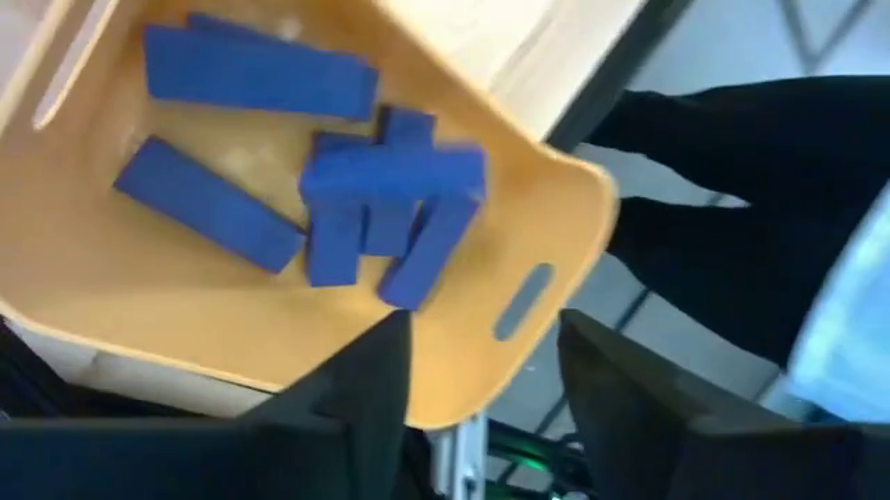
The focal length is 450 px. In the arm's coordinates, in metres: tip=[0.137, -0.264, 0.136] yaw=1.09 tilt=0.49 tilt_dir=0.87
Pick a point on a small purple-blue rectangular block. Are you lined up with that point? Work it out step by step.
Small purple-blue rectangular block: pixel (338, 217)
Where the gripper would land: (343, 190)
Offset right in the picture ~ -0.004 m
Offset up in the picture ~ -0.013 m
Picture right, in the arm's axes = (cos(yaw), sin(yaw)) = (cos(1.09), sin(1.09)) = (0.462, 0.887)
Picture up, in the arm's axes = (-sin(yaw), cos(yaw)) = (-0.887, 0.462)
Move = offset right * picture right + offset up * picture up = -0.004 * (0.462, 0.887) + (-0.013) * (-0.887, 0.462) = (0.010, -0.010) m
Goal = tip + move = (0.137, -0.264) + (0.010, -0.010) = (0.147, -0.274) m
Length of the move = sqrt(0.010**2 + (-0.010)**2) = 0.014 m
Lined up (within 0.02 m)? 0.014 < 0.02, so yes
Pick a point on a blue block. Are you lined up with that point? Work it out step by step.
Blue block: pixel (164, 179)
Where the gripper would land: (343, 190)
Offset right in the picture ~ -0.072 m
Offset up in the picture ~ 0.014 m
Picture right, in the arm's axes = (cos(yaw), sin(yaw)) = (cos(1.09), sin(1.09)) = (0.462, 0.887)
Picture up, in the arm's axes = (-sin(yaw), cos(yaw)) = (-0.887, 0.462)
Move = offset right * picture right + offset up * picture up = -0.072 * (0.462, 0.887) + 0.014 * (-0.887, 0.462) = (-0.046, -0.057) m
Goal = tip + move = (0.137, -0.264) + (-0.046, -0.057) = (0.091, -0.321) m
Length of the move = sqrt((-0.046)**2 + (-0.057)**2) = 0.073 m
Lined up (within 0.02 m)? 0.073 >= 0.02, so no
